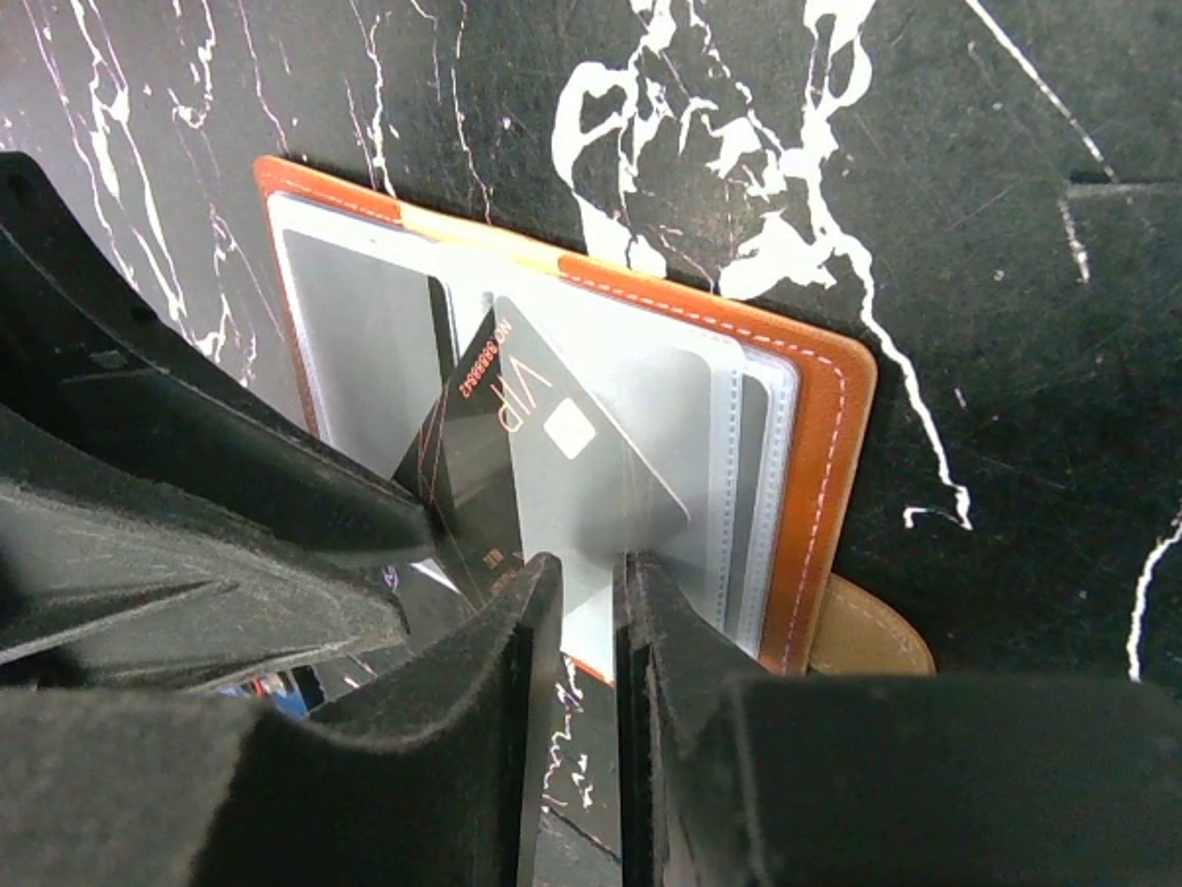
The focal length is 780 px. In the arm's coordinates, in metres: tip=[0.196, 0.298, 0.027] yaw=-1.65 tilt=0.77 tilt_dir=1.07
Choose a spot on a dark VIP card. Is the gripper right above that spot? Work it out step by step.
Dark VIP card: pixel (525, 469)
Where the gripper would land: (614, 546)
Offset right in the picture ~ -0.024 m
Offset up in the picture ~ 0.009 m
Picture right, in the arm's axes = (cos(yaw), sin(yaw)) = (cos(-1.65), sin(-1.65)) = (-0.079, -0.997)
Picture up, in the arm's axes = (-sin(yaw), cos(yaw)) = (0.997, -0.079)
Move = offset right * picture right + offset up * picture up = -0.024 * (-0.079, -0.997) + 0.009 * (0.997, -0.079) = (0.011, 0.023) m
New position = tip + move = (0.196, 0.298) + (0.011, 0.023) = (0.207, 0.321) m
Distance to move = sqrt(0.011**2 + 0.023**2) = 0.025 m
Lined up (within 0.02 m)? 0.025 >= 0.02, so no
